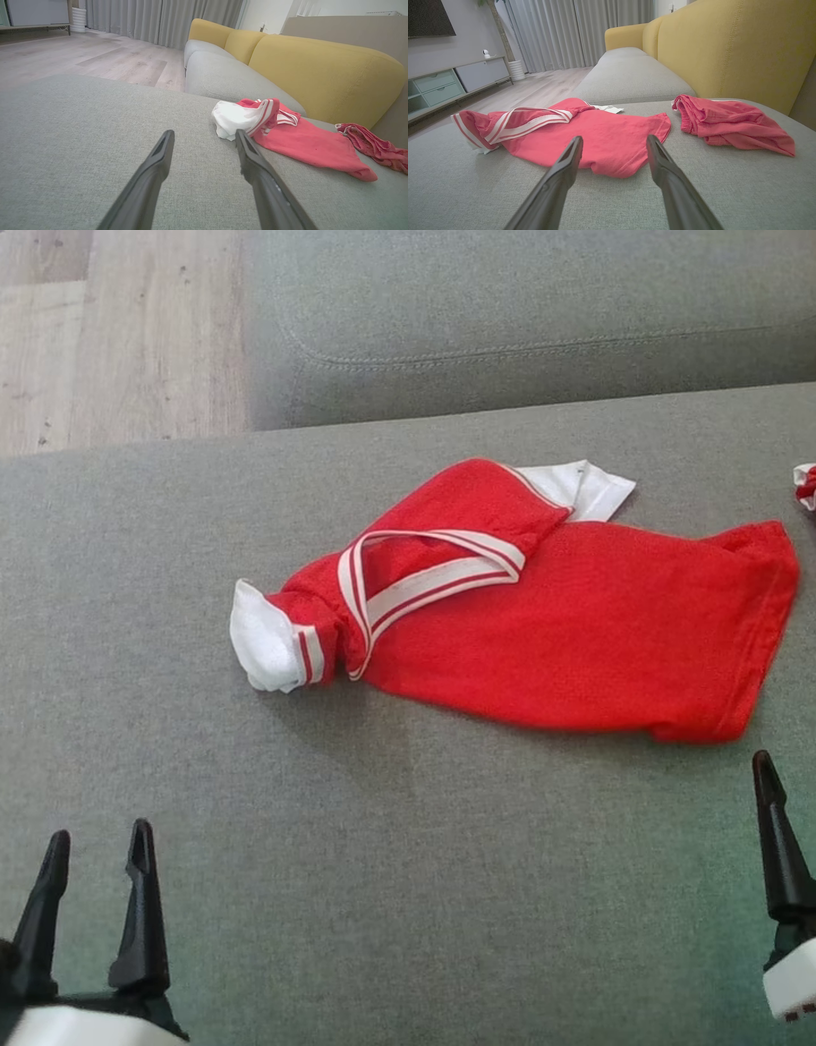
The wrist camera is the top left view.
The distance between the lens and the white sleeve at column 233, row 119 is 25 cm.
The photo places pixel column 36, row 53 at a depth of 133 cm.
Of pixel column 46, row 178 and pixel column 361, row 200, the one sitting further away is pixel column 361, row 200.
